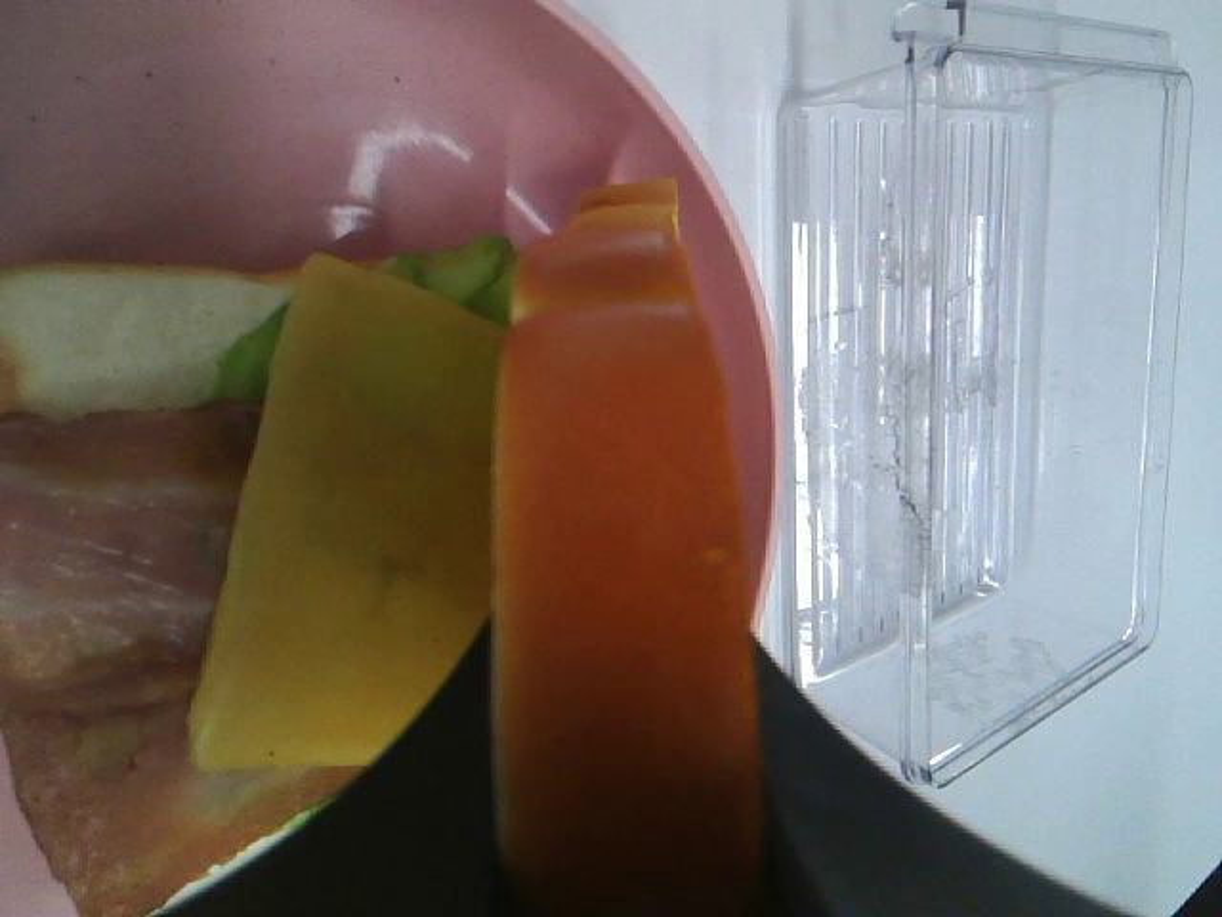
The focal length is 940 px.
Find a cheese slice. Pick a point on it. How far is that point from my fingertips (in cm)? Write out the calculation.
Where the fingertips would meet: pixel (606, 664), depth ≈ 12.1 cm
Cheese slice: pixel (354, 597), depth ≈ 13.6 cm
Ahead = object depth - fingertip depth = 13.6 - 12.1 = 1.5 cm
Right of the fingertips ≈ -3.6 cm
Down from the fingertips ≈ -0.6 cm
Total distance = sqrt(ahead^2 + right^2 + down^2) = sqrt(1.5^2 + (-3.6)^2 + (-0.6)^2) = 3.9 cm
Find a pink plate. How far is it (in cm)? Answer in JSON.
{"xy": [201, 132], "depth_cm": 16.0}
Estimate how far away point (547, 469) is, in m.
0.07
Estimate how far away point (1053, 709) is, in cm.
28.4
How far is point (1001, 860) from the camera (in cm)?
6.5
